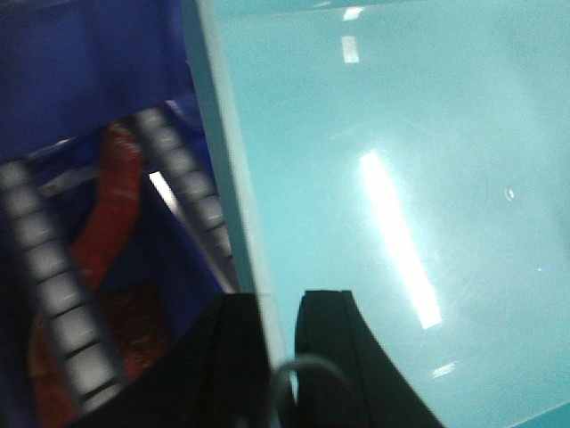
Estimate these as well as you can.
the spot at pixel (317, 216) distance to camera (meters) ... 0.209
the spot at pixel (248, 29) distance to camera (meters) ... 0.220
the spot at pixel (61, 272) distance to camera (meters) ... 0.414
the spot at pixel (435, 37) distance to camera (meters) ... 0.247
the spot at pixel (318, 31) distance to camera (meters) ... 0.229
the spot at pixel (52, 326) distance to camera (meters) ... 0.378
